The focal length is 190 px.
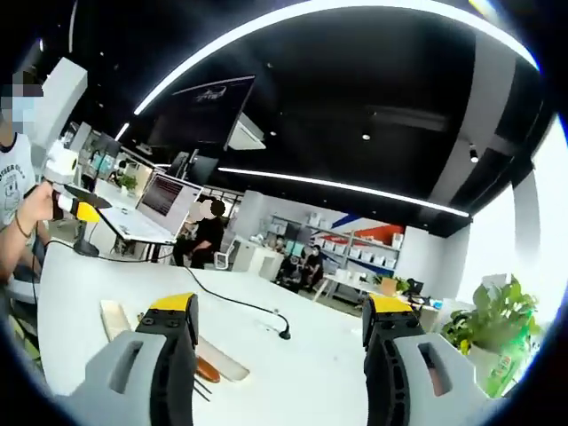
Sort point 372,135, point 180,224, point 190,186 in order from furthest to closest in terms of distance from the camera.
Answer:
1. point 372,135
2. point 190,186
3. point 180,224

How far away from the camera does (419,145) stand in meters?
2.076

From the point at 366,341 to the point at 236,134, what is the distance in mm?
3561

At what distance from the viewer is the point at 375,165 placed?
3060 millimetres

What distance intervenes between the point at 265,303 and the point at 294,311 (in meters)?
0.128

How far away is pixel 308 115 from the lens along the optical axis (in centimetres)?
259.9

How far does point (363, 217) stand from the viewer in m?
4.991

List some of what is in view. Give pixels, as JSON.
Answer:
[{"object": "brown handle", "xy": [206, 368]}, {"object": "case", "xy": [113, 318]}]

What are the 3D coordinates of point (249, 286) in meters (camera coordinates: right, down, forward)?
(-0.159, 0.371, 0.888)

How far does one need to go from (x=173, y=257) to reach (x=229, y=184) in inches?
165.77

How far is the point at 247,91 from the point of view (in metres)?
0.603

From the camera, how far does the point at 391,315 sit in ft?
0.249

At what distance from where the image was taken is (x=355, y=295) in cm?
402.6

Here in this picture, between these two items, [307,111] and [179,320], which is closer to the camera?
[179,320]

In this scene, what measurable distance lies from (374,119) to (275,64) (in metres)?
1.484

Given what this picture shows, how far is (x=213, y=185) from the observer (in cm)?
601.3

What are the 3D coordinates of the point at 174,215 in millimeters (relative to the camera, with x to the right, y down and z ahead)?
(-431, 10, 670)
